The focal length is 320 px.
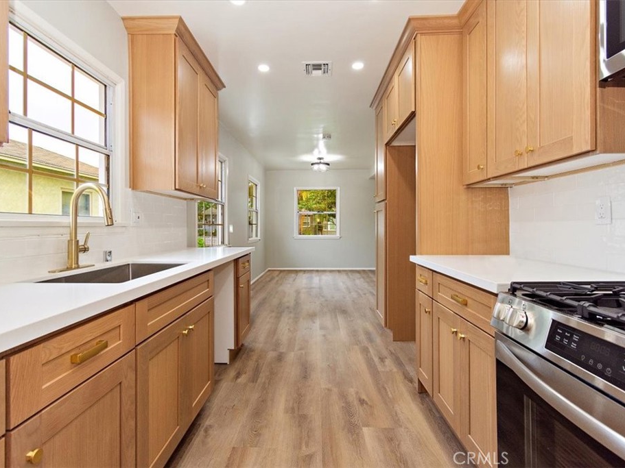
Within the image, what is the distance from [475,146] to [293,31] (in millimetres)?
1586

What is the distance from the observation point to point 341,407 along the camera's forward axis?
6.63ft

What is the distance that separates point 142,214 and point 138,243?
0.75 feet

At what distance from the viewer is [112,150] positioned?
214cm

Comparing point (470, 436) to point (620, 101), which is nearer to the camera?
point (620, 101)

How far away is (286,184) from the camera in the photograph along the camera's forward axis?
8.16m

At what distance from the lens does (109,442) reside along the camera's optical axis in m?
0.99

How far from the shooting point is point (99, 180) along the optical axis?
209 centimetres

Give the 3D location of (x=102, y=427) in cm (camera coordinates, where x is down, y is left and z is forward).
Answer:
(60, 65, 96)

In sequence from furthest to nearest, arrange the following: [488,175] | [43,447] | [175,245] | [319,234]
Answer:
[319,234], [175,245], [488,175], [43,447]

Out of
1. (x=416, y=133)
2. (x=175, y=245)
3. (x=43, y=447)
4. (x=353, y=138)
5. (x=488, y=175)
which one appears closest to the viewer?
(x=43, y=447)

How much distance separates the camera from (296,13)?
219 cm

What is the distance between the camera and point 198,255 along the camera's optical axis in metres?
2.29

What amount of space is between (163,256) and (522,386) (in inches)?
85.7

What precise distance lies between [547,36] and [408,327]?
257 cm

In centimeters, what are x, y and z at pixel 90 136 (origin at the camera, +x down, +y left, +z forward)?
(-63, 145, 202)

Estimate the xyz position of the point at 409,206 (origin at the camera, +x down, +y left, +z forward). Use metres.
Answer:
(-0.28, -0.98, 3.22)

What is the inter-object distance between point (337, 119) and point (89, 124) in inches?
122

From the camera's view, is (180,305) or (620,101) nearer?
(620,101)

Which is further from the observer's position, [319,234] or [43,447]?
[319,234]

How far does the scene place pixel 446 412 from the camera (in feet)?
5.51

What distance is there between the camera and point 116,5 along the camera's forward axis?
2074 millimetres

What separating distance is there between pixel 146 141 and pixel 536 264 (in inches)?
103
